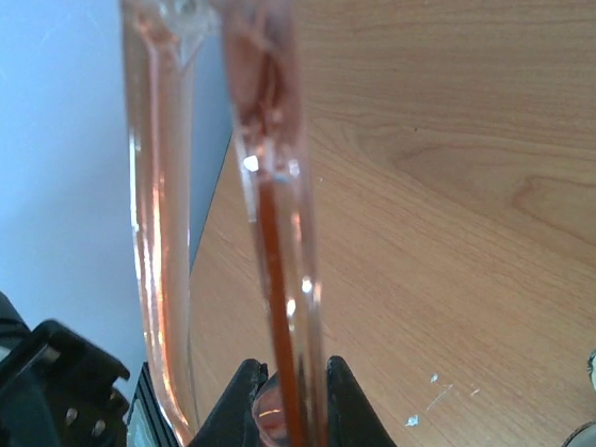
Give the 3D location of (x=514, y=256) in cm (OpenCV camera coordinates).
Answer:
(13.6, 2.1, 26.6)

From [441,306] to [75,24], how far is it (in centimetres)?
53.0

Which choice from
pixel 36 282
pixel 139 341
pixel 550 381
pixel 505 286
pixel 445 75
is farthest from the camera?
pixel 139 341

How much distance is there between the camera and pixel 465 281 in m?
0.29

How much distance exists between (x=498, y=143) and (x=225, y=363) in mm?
407

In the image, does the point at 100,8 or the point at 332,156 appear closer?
the point at 332,156

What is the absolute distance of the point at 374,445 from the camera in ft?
0.19

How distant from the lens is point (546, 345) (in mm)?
245

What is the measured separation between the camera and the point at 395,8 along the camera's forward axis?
37.9 cm

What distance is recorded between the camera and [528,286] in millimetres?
257

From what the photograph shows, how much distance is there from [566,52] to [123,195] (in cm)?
55.9

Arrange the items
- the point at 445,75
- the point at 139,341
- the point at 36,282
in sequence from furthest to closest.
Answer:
the point at 139,341, the point at 36,282, the point at 445,75

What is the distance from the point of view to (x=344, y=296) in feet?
1.24

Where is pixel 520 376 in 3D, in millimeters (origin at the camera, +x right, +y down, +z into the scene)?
(135, 92, 253)

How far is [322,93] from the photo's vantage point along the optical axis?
0.45m

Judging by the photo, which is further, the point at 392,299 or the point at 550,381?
the point at 392,299

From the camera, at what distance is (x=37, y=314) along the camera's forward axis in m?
0.62

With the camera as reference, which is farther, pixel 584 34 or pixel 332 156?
pixel 332 156

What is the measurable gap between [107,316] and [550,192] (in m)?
0.65

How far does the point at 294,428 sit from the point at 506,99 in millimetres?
286

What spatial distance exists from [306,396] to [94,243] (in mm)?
631

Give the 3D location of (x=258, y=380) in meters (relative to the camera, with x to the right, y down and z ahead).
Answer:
(-0.008, 0.030, 0.079)

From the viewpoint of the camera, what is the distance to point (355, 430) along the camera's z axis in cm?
6.0
